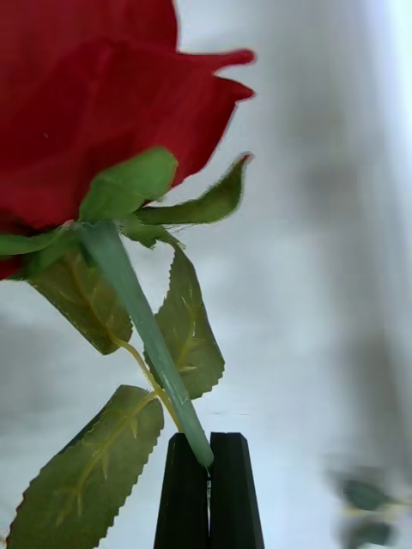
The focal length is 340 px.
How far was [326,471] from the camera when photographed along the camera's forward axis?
0.684ft

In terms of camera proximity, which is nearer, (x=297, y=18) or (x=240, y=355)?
(x=297, y=18)

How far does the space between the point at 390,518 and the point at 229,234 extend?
22.1 cm

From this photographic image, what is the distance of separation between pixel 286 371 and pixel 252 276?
59 mm

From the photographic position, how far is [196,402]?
0.627 ft

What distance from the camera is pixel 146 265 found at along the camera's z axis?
0.527 ft

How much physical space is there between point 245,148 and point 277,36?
41 mm

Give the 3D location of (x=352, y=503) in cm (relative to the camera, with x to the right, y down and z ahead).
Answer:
(9.8, 14.9, 21.8)

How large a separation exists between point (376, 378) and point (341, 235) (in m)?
0.085

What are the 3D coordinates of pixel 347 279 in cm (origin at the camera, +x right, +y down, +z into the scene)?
(6.9, 0.2, 16.0)

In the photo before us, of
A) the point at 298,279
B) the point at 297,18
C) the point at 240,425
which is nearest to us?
the point at 297,18

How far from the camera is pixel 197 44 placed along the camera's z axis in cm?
12.5

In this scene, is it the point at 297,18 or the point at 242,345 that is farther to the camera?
the point at 242,345

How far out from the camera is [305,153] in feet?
0.457

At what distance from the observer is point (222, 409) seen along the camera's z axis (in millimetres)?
192

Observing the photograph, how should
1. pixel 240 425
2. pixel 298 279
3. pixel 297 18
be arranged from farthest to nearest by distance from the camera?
pixel 240 425
pixel 298 279
pixel 297 18

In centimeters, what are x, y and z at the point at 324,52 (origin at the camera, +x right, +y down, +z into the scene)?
(4.6, -8.4, 12.5)

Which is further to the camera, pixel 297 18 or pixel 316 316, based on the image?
pixel 316 316

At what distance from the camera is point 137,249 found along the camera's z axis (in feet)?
0.519

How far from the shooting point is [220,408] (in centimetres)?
19.2

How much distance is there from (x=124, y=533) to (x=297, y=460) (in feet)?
0.453

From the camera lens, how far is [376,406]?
18.8 centimetres

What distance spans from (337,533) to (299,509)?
37 millimetres
